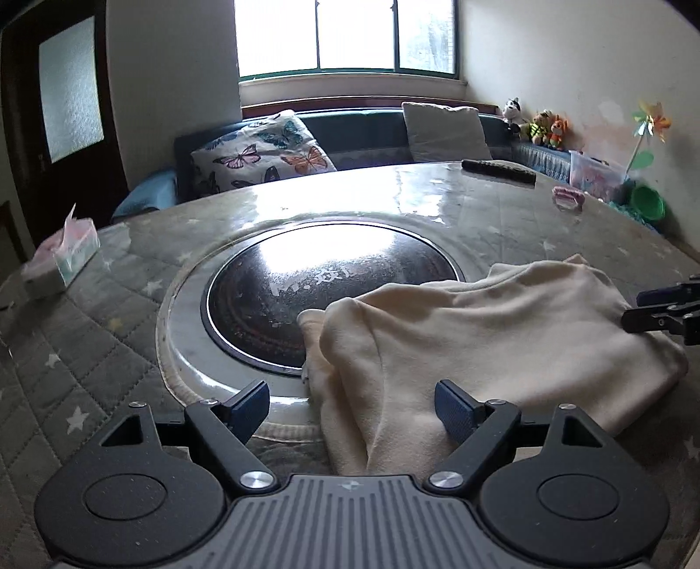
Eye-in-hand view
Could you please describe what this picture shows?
A robot gripper is in front of a piece of soft fabric lying on a round table with a quilted cover, with a sofa, cushions and a window in the background.
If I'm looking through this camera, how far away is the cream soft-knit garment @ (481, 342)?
187 millimetres
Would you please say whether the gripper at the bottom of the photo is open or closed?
It is open.
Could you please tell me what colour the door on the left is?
The door is dark brown.
